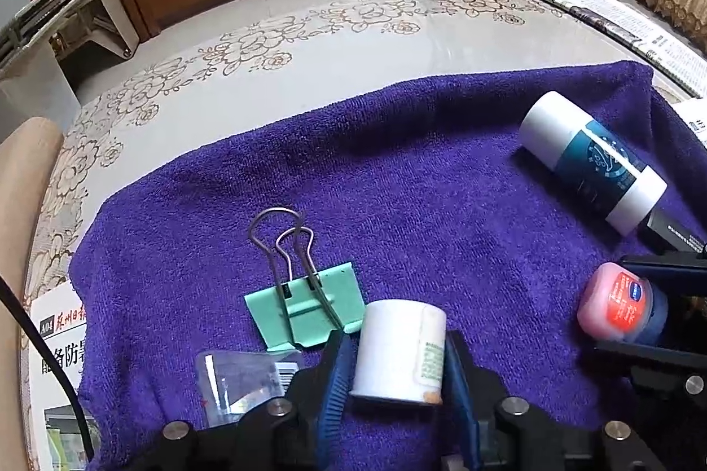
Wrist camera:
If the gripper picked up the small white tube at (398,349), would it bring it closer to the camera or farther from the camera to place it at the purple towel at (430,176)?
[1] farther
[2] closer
1
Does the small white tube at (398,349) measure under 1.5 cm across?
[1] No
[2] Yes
1
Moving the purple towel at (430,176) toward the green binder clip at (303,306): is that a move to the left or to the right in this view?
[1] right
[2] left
2
